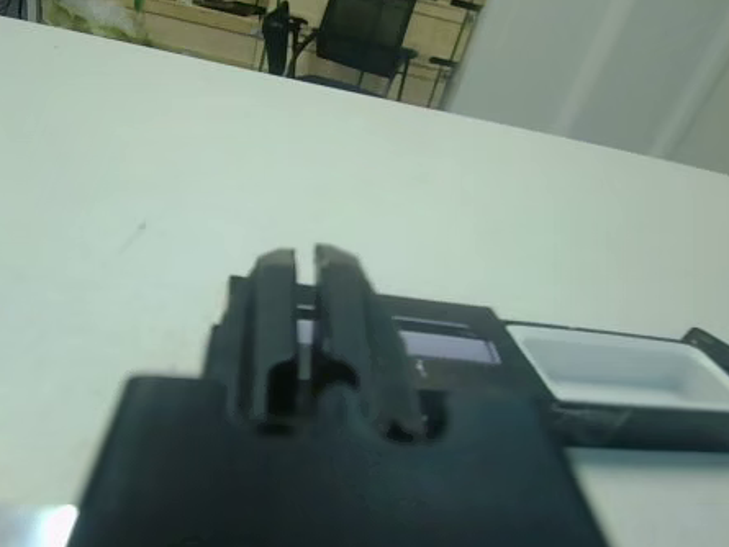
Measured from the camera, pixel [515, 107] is 2766 mm away.
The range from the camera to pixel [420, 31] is 2826 mm.
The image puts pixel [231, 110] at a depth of 464 mm.
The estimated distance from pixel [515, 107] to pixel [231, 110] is 2586 mm.
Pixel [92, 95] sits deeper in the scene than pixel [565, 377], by 189 mm.
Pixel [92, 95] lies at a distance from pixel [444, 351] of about 392 mm.
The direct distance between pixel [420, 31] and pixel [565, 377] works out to 2969 mm.
